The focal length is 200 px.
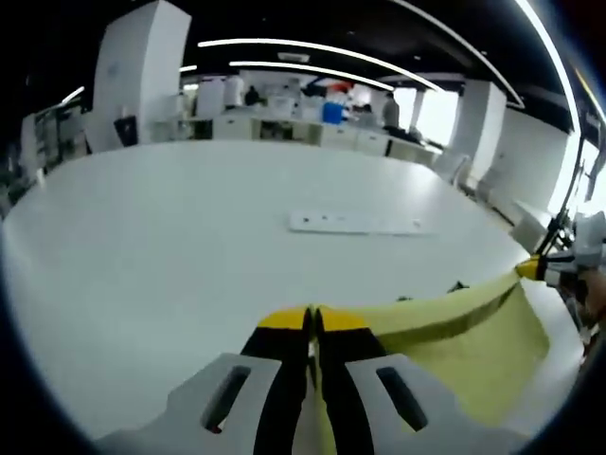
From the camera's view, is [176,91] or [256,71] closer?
[176,91]

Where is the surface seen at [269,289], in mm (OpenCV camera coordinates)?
(-43, 70, 199)

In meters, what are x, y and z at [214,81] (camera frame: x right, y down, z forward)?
(-0.974, -1.435, 1.493)

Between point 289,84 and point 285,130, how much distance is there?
8.267 ft

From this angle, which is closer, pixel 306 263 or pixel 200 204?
pixel 306 263

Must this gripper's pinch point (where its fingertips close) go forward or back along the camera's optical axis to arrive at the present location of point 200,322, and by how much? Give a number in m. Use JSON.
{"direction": "forward", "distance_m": 0.025}

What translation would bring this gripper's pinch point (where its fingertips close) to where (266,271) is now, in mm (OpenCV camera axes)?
(-47, 5, 95)

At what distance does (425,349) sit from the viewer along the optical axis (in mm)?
135

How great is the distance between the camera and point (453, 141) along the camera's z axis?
3.321 meters

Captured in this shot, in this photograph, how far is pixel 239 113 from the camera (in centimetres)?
195.1

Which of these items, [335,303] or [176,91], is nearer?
[335,303]

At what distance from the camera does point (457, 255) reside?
0.974ft

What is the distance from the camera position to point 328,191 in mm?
427

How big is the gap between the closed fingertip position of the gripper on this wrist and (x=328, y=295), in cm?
8.8

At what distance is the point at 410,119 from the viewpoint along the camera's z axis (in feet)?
15.471

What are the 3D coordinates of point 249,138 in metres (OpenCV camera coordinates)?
(-0.645, -0.886, 1.933)

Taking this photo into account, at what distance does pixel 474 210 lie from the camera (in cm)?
53.2

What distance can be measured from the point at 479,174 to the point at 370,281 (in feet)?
13.340

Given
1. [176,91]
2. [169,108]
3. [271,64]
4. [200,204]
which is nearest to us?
[200,204]

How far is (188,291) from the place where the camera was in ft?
0.569

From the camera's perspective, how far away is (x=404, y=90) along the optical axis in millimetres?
4634

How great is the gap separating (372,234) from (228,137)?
200.7 cm

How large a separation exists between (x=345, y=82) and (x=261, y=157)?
611.4 cm

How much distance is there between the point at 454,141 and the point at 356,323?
4777 mm

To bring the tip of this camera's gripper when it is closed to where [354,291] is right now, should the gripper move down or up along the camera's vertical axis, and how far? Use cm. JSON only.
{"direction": "down", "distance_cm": 2.7}

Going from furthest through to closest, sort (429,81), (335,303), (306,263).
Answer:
(429,81) → (306,263) → (335,303)

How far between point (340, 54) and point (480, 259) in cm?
617.1
